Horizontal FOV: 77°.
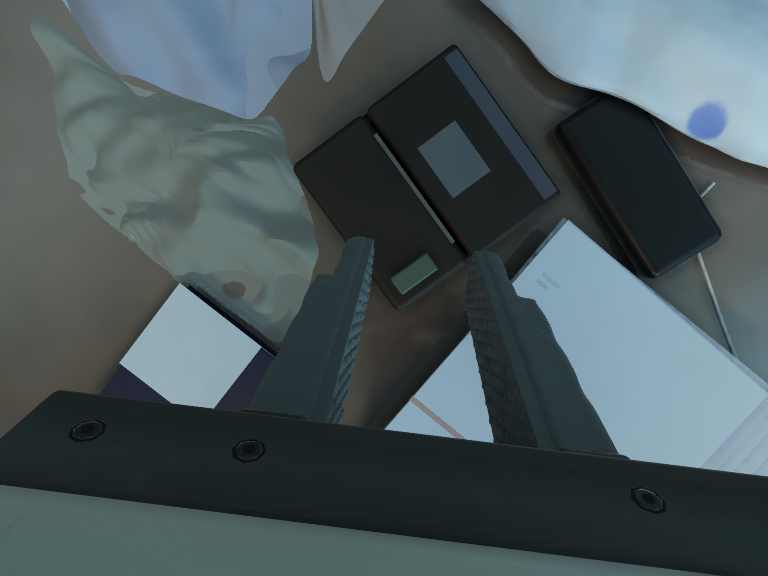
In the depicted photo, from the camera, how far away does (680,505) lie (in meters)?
0.070

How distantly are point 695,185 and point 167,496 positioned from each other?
0.317 m

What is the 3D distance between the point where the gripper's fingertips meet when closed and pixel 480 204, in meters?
0.070

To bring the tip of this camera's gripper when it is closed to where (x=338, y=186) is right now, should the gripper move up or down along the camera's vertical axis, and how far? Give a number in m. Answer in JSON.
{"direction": "up", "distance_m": 0.046}

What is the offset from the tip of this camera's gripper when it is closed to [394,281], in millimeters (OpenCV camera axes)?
(-10, 4, 48)

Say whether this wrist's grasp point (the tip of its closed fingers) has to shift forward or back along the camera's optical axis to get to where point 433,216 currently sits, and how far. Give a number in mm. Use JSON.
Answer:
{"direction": "forward", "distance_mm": 48}

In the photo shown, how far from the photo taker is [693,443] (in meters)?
0.264

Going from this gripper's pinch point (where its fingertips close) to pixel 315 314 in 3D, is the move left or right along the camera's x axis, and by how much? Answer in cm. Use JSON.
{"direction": "left", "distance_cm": 3.5}

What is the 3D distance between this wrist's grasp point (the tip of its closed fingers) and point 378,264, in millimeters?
54

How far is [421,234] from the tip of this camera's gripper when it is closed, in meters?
0.054

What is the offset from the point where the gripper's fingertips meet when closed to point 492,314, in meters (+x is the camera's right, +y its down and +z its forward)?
(0.018, 0.016, -0.057)

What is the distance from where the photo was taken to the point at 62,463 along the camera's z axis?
6.6 cm

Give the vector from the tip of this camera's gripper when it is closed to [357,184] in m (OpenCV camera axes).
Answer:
(-0.029, -0.047, 0.048)

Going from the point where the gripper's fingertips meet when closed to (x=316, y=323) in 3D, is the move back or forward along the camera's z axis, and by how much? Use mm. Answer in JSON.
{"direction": "back", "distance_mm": 78}

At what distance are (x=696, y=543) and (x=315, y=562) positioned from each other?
5.0 centimetres

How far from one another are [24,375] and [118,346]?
0.205ft

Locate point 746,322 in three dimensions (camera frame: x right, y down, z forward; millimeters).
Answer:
(215, 21, 288)

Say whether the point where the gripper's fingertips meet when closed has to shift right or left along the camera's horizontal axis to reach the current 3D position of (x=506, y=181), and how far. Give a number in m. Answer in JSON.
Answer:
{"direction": "right", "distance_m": 0.049}

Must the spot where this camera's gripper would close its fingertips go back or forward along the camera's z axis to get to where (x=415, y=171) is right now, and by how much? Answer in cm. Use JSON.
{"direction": "forward", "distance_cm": 4.7}

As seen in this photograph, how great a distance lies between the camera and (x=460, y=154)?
0.253m
